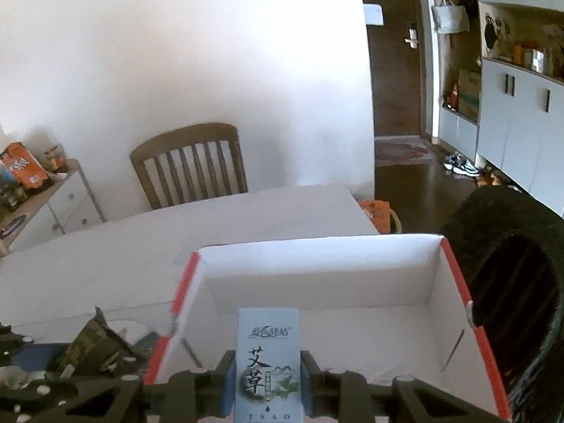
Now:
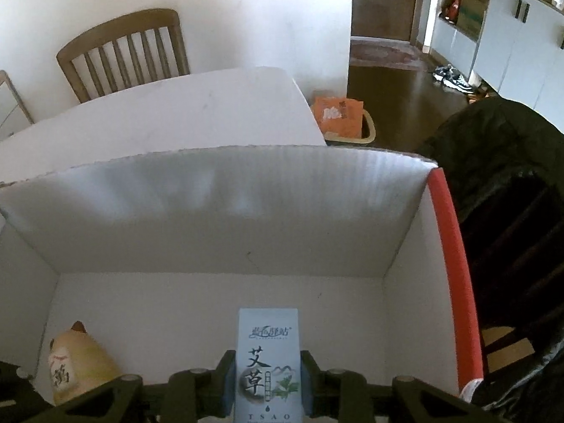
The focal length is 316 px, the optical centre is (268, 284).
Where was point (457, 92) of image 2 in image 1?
[466, 177]
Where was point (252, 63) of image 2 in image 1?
[299, 174]
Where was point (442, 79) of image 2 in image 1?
[452, 167]
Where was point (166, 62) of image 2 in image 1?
[226, 171]
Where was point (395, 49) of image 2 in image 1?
[408, 145]
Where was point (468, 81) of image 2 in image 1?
[475, 165]
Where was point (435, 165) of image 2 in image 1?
[443, 237]
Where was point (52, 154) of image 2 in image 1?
[179, 238]
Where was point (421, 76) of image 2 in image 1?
[433, 167]
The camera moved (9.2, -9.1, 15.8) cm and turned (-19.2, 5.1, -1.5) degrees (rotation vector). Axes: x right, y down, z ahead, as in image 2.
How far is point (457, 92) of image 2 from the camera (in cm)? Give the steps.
Same point in image 1: (466, 177)
Lens distortion: too large to triangulate
Depth ≈ 163.0 cm
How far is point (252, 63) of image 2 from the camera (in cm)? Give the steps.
Same point in image 1: (299, 174)
Lens distortion: too large to triangulate
Depth ≈ 91.8 cm
